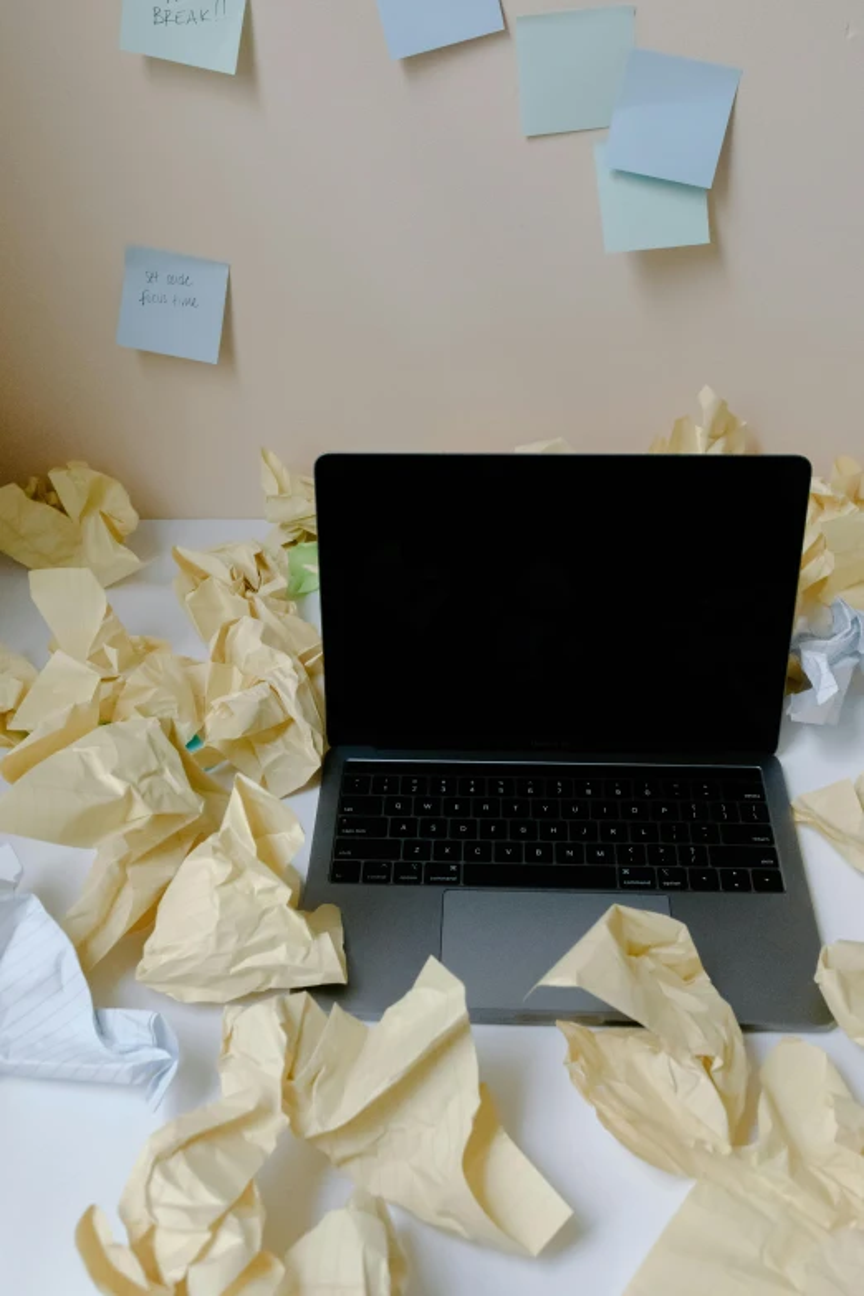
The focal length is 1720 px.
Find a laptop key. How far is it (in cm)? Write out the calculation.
Pixel: (540, 878)
Edge pixels: (464, 874), (616, 879)
Size in the image = √((616 − 464)² + (879 − 874)²) = 152 px
True size ≈ 9.1 cm
Depth = focal length × true size / size in the image = 1720 × 9.1 / 152 = 103.0 cm
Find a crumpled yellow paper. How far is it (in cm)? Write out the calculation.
Pixel: (416, 1114)
Edge pixels: (300, 995), (542, 1247)
Size in the image = √((542 − 300)² + (1247 − 995)²) = 349 px
True size ≈ 18.1 cm
Depth = focal length × true size / size in the image = 1720 × 18.1 / 349 = 89.2 cm
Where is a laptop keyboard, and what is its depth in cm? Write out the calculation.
Pixel: (555, 828)
Edge pixels: (336, 825), (773, 835)
Size in the image = √((773 − 336)² + (835 − 825)²) = 437 px
True size ≈ 26.8 cm
Depth = focal length × true size / size in the image = 1720 × 26.8 / 437 = 105.5 cm
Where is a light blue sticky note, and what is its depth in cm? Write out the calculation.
Pixel: (672, 118)
Edge pixels: (648, 174), (696, 60)
Size in the image = √((696 − 648)² + (174 − 60)²) = 124 px
True size ≈ 8.3 cm
Depth = focal length × true size / size in the image = 1720 × 8.3 / 124 = 115.1 cm
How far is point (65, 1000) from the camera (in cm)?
95.0
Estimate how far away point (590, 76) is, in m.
1.142
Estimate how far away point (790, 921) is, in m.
0.998
